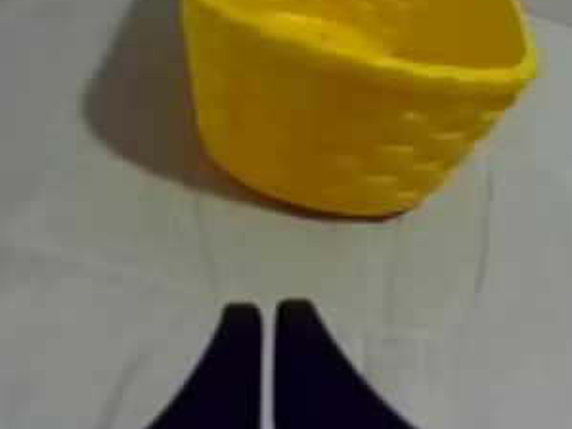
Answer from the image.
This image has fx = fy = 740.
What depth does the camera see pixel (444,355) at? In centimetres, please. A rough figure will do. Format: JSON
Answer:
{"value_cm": 37}
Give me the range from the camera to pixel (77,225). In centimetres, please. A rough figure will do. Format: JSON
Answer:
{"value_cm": 37}
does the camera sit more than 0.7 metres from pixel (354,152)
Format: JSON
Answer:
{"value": false}
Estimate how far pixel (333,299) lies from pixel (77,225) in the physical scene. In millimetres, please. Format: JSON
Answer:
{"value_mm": 136}
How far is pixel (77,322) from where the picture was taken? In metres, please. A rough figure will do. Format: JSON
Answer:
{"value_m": 0.33}
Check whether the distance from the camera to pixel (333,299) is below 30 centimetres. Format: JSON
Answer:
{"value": false}
